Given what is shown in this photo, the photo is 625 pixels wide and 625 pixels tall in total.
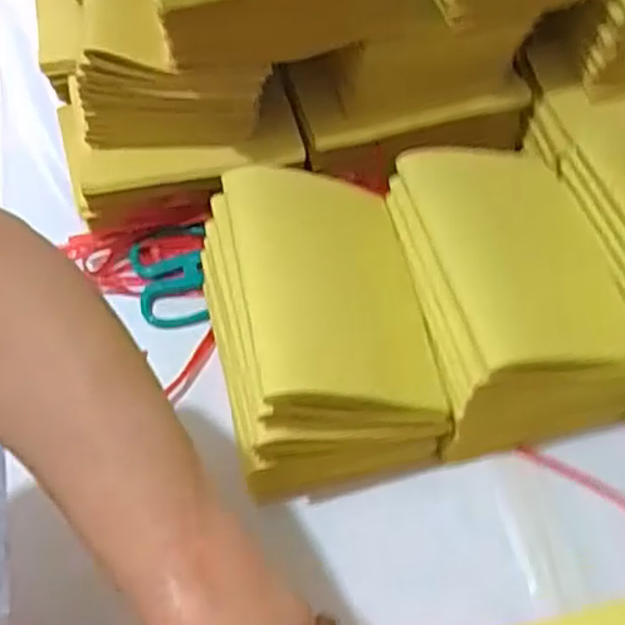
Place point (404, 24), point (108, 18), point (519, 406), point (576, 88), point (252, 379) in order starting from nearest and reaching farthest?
point (252, 379)
point (519, 406)
point (404, 24)
point (576, 88)
point (108, 18)

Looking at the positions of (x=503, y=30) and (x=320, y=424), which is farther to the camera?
(x=503, y=30)

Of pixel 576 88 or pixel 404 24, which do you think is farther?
pixel 576 88

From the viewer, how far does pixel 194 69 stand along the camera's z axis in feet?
1.612

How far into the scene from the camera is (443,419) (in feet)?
1.420

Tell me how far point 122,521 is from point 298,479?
215 mm

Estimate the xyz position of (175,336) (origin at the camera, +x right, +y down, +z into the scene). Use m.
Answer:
(-0.097, 0.017, 0.538)

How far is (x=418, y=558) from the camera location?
0.467 meters

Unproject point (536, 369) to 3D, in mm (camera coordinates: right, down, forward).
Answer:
(119, 30, 408)

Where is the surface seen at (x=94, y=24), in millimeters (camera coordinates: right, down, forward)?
(-183, -242, 638)

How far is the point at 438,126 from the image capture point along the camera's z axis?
0.553m

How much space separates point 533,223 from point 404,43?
149mm

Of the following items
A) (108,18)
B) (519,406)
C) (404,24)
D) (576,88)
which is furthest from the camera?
(108,18)

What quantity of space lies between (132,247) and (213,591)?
370 mm

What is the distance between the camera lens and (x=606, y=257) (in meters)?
0.487

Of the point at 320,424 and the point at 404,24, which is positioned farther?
the point at 404,24

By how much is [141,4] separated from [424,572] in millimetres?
474

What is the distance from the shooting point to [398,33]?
0.506 meters

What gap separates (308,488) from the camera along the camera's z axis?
469mm

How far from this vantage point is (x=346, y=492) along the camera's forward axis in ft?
1.557

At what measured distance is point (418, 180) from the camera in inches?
19.41

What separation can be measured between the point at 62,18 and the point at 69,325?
1.462 feet

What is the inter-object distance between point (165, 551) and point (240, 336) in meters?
0.182
